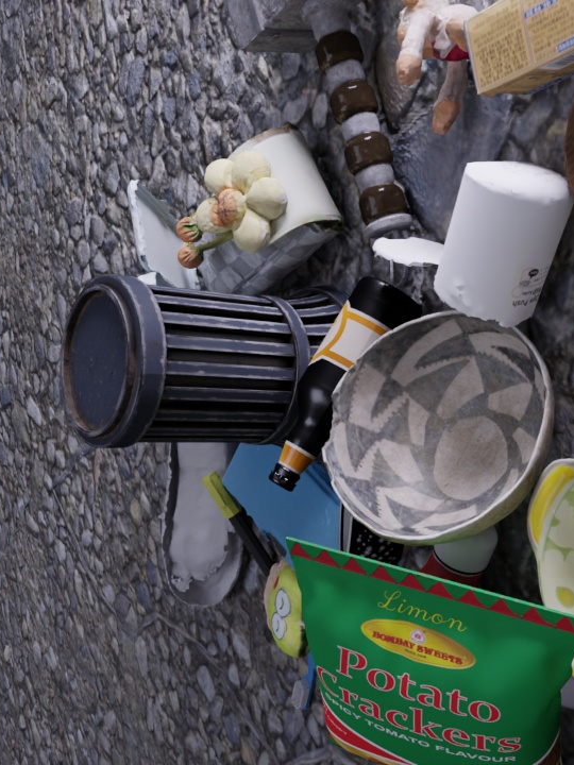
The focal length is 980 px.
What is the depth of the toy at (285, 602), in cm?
96.6
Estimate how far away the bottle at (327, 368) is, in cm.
78.7
